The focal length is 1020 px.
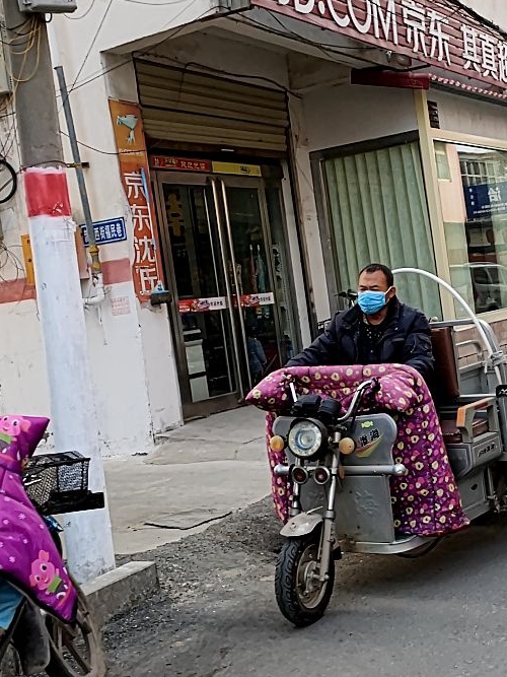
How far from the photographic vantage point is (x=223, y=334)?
12010 millimetres

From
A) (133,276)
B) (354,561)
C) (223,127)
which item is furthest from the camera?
(223,127)

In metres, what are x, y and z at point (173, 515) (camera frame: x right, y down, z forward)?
(-0.60, 1.34, 7.80)

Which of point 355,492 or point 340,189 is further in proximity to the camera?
point 340,189

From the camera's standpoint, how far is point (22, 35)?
6.04 m

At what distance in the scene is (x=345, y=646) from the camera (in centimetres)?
492

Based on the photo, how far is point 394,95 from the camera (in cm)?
1349

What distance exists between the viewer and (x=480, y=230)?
49.6 feet

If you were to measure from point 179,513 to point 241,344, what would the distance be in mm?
4639

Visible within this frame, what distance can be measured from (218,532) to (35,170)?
2.88 meters

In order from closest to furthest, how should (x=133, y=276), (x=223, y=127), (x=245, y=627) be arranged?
(x=245, y=627) → (x=133, y=276) → (x=223, y=127)

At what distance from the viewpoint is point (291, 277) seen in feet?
44.5

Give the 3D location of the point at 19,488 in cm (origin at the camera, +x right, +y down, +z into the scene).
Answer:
(-94, 61, 419)

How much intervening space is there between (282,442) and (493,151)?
1108cm

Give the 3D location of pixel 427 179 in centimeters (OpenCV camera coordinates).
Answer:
(231, -211, 1350)

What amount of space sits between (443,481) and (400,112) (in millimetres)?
8787

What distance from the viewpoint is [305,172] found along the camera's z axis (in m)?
14.0

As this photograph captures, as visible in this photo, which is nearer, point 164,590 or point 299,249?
point 164,590

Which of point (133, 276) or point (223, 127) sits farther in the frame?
point (223, 127)

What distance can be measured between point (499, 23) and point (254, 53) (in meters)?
5.86

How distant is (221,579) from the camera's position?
21.3 ft

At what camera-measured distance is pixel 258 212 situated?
518 inches

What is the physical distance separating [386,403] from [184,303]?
19.9 feet
